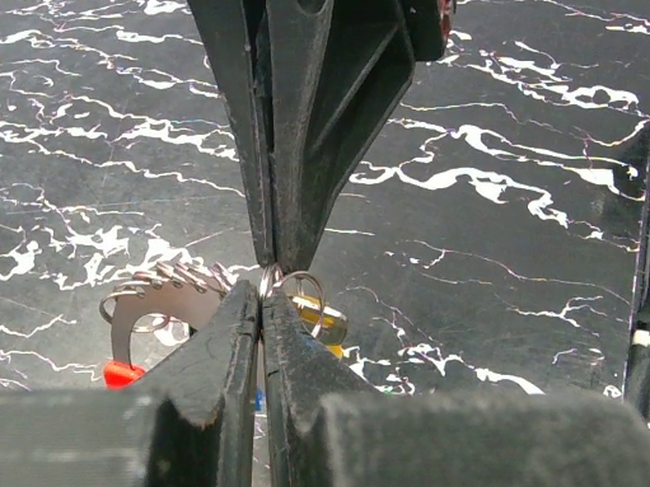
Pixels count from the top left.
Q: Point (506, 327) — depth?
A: It's 272 millimetres away.
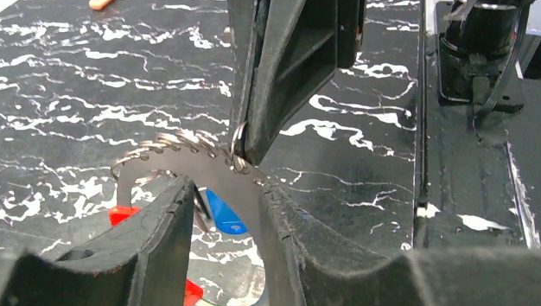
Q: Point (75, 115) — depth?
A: It's 402 millimetres away.
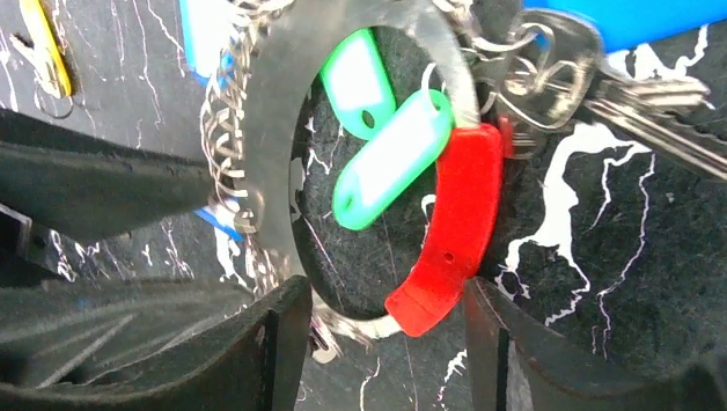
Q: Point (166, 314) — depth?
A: It's 168 millimetres away.
